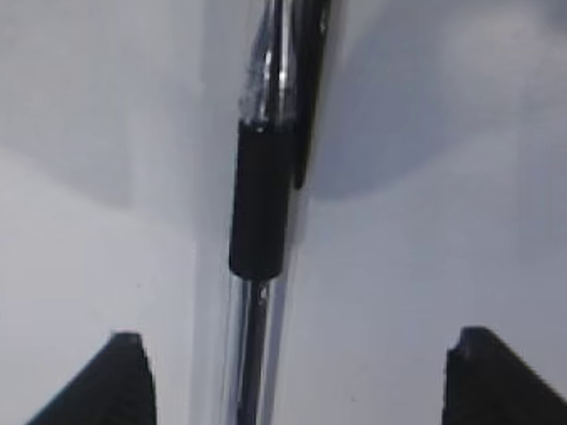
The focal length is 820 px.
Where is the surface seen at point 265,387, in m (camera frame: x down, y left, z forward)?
(0.037, 0.004, 0.175)

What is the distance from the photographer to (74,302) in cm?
17.0

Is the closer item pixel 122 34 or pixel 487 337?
pixel 487 337

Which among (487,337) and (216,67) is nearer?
(487,337)

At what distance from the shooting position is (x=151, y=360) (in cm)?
17.5

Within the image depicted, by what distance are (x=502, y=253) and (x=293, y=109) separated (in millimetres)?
50

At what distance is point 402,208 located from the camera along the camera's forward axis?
6.06 inches

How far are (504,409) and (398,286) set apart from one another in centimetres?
7.0

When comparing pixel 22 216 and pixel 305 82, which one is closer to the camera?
pixel 305 82

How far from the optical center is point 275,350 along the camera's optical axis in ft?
0.561

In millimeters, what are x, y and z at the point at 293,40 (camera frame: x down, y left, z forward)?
(-29, -2, 137)

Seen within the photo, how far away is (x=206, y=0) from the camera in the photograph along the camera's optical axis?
13.9 centimetres

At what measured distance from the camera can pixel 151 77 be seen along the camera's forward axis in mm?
146

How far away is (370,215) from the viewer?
0.510 feet

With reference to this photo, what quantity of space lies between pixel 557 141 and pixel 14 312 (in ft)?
0.370

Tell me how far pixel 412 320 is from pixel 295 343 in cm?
2.5

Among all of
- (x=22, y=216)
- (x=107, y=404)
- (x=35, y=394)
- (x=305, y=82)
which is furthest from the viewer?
(x=35, y=394)

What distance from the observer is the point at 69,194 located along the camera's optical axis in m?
0.158

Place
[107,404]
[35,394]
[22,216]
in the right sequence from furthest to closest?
[35,394] → [22,216] → [107,404]

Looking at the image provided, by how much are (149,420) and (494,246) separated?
0.246ft

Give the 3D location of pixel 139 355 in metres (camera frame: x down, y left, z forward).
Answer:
(0.019, 0.019, 0.109)

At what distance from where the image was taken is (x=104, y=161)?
0.507ft

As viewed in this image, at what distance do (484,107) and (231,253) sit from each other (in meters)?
0.053
